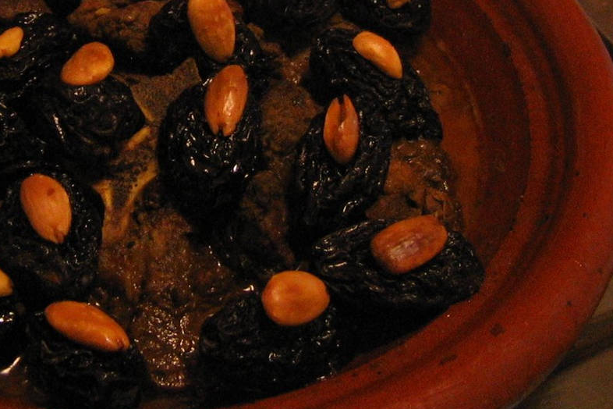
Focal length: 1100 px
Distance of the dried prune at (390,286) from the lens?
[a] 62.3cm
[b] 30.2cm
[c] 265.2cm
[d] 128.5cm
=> [b] 30.2cm
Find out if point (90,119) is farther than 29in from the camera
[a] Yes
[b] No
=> [b] No
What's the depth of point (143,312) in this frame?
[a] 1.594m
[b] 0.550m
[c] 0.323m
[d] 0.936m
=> [c] 0.323m
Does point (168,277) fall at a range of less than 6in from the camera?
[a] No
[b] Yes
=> [a] No
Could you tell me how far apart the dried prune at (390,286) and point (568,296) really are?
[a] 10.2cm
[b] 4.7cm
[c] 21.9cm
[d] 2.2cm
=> [b] 4.7cm
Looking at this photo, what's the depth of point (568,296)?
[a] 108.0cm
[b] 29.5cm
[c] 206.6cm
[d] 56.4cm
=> [b] 29.5cm
